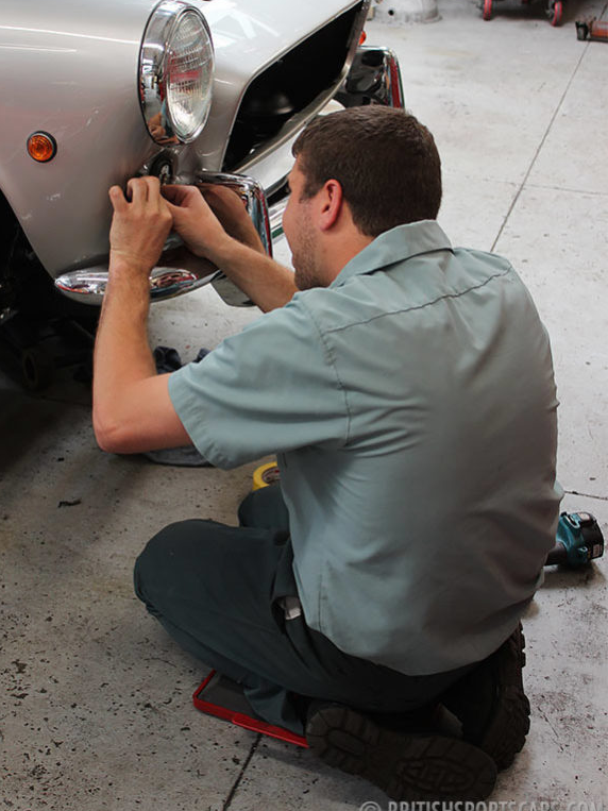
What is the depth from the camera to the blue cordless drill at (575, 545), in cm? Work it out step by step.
Edges: (574, 512), (574, 571)
Real span across the line of sight ≈ 11.6 cm
Span in pixels = 571 - 512 = 59 px
Focal length ≈ 1010 px
Distance = focal length · real span / span in pixels = 1010 · 11.6 / 59 = 198.6 cm
